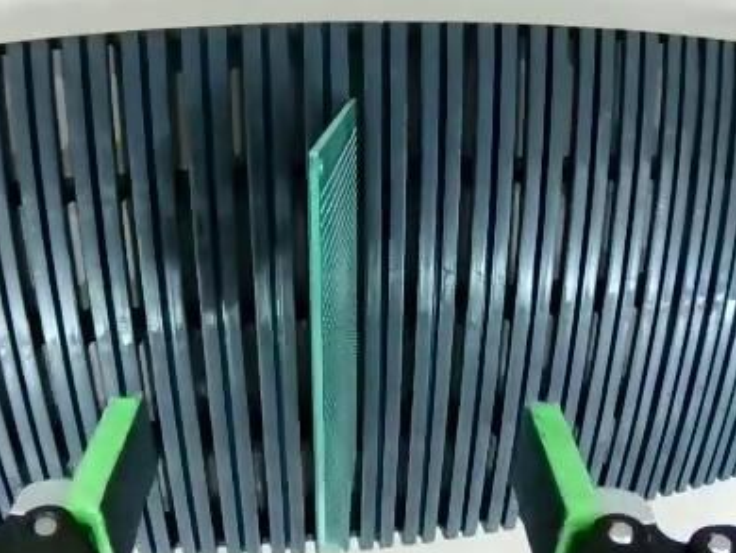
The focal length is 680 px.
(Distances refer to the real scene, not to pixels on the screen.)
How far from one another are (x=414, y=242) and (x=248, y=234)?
0.157 ft

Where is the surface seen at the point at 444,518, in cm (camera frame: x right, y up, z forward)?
(2.9, -8.9, 23.9)

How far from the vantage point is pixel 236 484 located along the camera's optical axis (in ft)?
0.709

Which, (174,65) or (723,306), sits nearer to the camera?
(174,65)

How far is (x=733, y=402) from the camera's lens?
0.242 meters

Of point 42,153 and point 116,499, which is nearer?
point 116,499

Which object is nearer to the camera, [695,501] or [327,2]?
[327,2]

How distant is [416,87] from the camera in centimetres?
17.9

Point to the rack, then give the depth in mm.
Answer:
(4, 268), 172 mm

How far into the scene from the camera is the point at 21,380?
18.7cm

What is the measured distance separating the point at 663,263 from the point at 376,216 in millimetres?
101

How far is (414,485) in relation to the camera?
0.225 m

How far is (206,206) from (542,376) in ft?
0.403

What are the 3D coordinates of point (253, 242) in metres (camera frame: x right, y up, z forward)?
(-0.031, 0.009, 0.184)

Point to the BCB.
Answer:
(333, 325)

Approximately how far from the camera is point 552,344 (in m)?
0.216

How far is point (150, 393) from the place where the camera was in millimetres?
198

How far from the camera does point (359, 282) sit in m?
0.197

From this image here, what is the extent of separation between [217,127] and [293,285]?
5.0 centimetres
